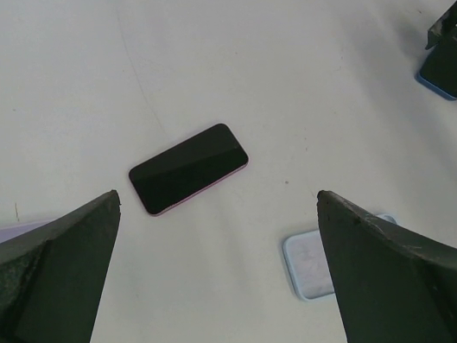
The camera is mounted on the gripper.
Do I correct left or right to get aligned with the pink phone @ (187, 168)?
left

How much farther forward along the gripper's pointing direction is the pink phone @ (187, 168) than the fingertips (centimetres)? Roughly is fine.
19

